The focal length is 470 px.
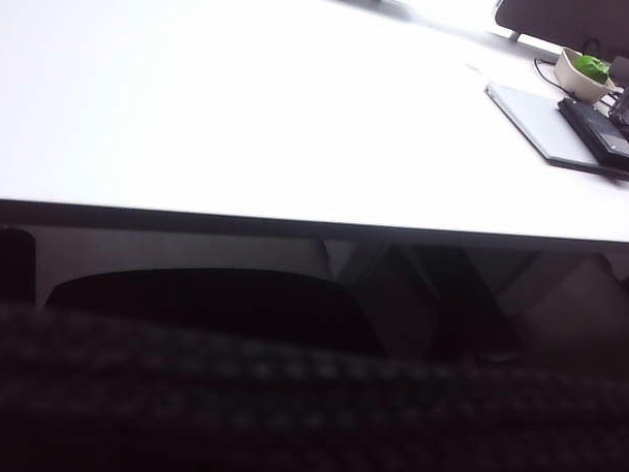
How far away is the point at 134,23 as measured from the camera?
1.877 feet

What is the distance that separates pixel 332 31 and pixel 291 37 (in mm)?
114

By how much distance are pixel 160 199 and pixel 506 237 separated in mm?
380

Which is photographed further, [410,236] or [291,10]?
[291,10]

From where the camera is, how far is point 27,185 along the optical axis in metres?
0.34

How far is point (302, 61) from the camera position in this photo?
0.67 m

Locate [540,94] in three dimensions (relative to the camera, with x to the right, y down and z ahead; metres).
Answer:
(0.461, -0.289, 0.961)

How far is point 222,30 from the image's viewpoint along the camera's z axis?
0.65m

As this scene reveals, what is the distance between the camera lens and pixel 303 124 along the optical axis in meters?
0.55

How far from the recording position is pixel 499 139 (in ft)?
2.37

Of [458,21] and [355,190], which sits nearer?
[355,190]

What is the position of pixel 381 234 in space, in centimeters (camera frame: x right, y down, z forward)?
(6.8, -0.1, 47.1)

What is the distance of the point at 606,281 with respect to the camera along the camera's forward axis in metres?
2.06

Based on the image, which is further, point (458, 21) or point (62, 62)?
point (458, 21)

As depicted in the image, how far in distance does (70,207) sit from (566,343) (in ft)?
5.70

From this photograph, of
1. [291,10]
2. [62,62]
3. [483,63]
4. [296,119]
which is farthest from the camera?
[483,63]

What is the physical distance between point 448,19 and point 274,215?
0.96 metres

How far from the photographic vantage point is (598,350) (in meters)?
1.69

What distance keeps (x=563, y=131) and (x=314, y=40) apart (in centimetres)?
45.9

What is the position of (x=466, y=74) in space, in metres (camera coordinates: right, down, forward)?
(0.285, -0.303, 0.886)

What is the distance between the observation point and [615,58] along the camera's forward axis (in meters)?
1.20

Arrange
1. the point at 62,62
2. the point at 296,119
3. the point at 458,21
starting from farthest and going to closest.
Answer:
the point at 458,21
the point at 296,119
the point at 62,62

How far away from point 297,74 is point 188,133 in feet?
0.77
